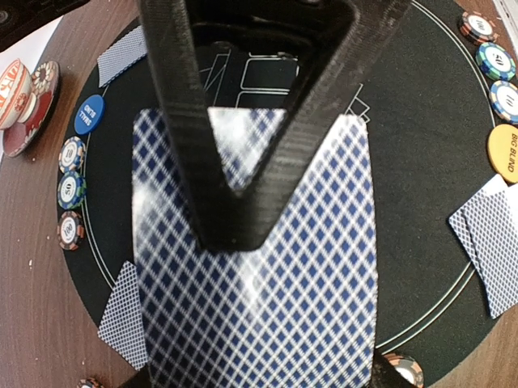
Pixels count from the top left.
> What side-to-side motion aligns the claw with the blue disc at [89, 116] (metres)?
The left/right displacement of the blue disc at [89, 116] relative to the tool tip is 0.197 metres to the left.
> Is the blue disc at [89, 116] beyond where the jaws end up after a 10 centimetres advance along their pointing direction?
Yes.
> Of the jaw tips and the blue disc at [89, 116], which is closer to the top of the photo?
The blue disc at [89, 116] is nearer the top of the photo than the jaw tips.
